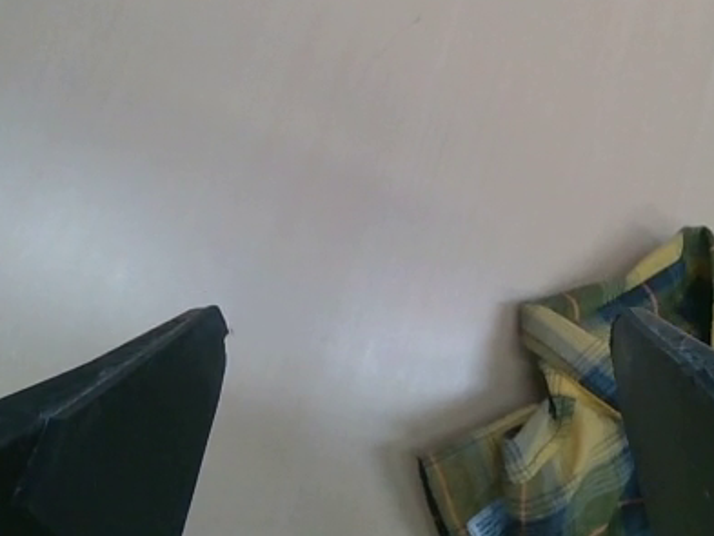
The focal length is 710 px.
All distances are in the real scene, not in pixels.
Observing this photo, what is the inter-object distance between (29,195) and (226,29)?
5.14 inches

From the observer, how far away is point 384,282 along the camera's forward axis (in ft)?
1.309

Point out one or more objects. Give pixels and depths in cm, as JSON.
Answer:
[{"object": "shirt", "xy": [585, 507], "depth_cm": 37.4}]

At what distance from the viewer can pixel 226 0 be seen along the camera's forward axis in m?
0.388

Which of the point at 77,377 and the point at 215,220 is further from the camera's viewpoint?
the point at 215,220

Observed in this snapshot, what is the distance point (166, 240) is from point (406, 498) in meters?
0.188

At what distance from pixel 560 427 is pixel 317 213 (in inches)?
6.98

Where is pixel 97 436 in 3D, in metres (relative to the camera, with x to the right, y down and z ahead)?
(-0.035, 0.023, 0.101)

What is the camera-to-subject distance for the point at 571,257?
44.0 cm

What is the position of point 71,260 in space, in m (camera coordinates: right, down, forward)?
(-0.134, -0.004, 0.350)

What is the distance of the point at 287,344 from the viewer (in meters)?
0.380

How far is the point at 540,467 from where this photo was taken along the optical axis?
14.53 inches

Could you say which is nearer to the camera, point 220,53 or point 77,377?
point 77,377

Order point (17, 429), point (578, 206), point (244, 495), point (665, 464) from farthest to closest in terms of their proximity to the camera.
1. point (578, 206)
2. point (244, 495)
3. point (665, 464)
4. point (17, 429)

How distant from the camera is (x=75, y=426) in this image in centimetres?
9.5

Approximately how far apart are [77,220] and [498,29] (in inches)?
10.78

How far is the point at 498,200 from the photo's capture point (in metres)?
0.428

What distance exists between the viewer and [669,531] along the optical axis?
0.108m
